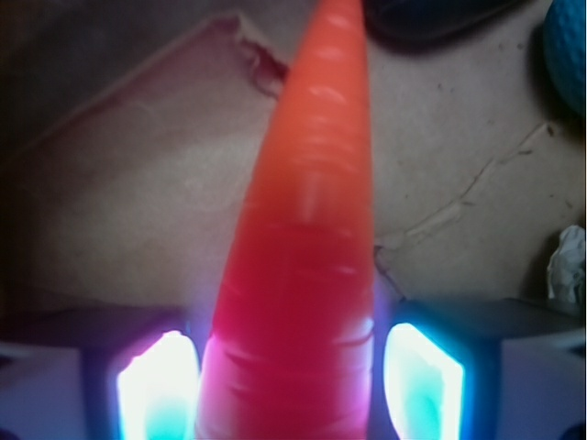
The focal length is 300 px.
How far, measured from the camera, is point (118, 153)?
6.1 cm

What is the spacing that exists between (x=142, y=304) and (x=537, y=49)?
4.47 inches

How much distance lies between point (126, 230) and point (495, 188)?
0.09 metres

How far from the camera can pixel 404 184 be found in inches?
2.69

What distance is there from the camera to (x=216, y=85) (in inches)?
2.45

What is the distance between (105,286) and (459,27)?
0.09 meters

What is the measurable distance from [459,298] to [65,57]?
0.332ft

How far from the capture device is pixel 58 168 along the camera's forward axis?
0.197 feet

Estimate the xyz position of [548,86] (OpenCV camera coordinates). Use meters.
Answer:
(0.069, -0.035, 0.069)

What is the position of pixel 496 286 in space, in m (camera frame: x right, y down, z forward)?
(0.053, 0.015, 0.070)

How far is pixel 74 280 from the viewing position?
0.06 metres

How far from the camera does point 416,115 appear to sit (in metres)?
0.07

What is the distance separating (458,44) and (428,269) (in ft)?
0.18

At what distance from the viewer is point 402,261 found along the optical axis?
0.224 ft

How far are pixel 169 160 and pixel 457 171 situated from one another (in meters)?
0.07

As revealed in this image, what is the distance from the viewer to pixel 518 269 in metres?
0.07

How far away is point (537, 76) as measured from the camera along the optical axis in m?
0.07

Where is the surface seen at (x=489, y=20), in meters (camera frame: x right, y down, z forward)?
(0.052, -0.050, 0.067)
